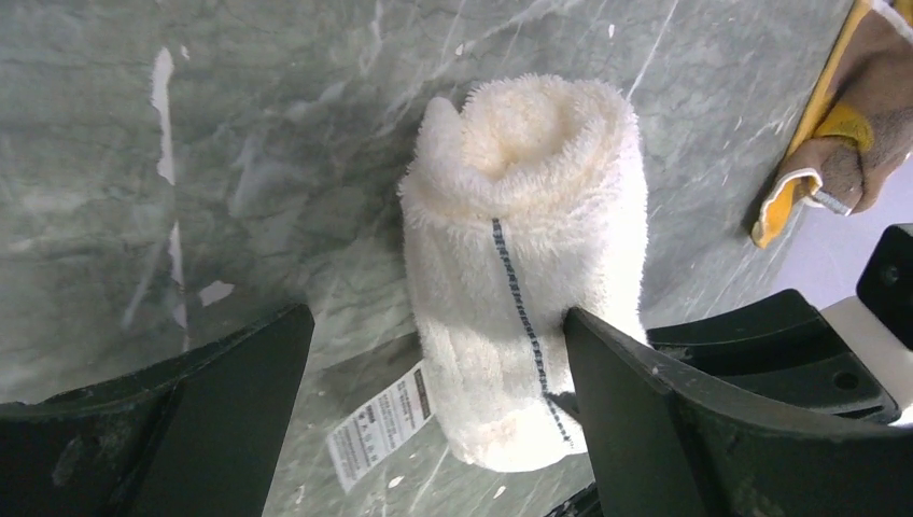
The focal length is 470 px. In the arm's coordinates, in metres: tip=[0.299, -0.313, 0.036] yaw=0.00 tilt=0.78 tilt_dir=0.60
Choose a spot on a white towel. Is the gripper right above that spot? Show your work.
White towel: pixel (524, 185)
Spot straight below the gripper: (433, 313)
Gap right in the image ≈ 0.016 m
Gap up in the image ≈ 0.045 m
Image right, in the arm's axes = (cos(yaw), sin(yaw)) = (cos(0.00), sin(0.00)) = (1.000, 0.000)
Image up, in the arm's axes = (-sin(yaw), cos(yaw)) = (0.000, 1.000)
Move = gap right · image right + gap up · image up = 0.016 · (1.000, 0.000) + 0.045 · (0.000, 1.000) = (0.016, 0.045) m
Goal = tip + move = (0.299, -0.313) + (0.016, 0.045) = (0.315, -0.268) m
Length of the move = √(0.016² + 0.045²) = 0.048 m
Lined up (within 0.02 m)? 0.048 ≥ 0.02, so no
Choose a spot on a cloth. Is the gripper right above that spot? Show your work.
Cloth: pixel (851, 144)
Spot straight below the gripper: (433, 313)
Gap right in the image ≈ 0.406 m
Gap up in the image ≈ 0.000 m
Image right, in the arm's axes = (cos(yaw), sin(yaw)) = (cos(0.00), sin(0.00)) = (1.000, 0.000)
Image up, in the arm's axes = (-sin(yaw), cos(yaw)) = (0.000, 1.000)
Move = gap right · image right + gap up · image up = 0.406 · (1.000, 0.000) + 0.000 · (0.000, 1.000) = (0.406, 0.000) m
Goal = tip + move = (0.299, -0.313) + (0.406, 0.000) = (0.705, -0.313) m
Length of the move = √(0.406² + 0.000²) = 0.406 m
Lined up (within 0.02 m)? 0.406 ≥ 0.02, so no
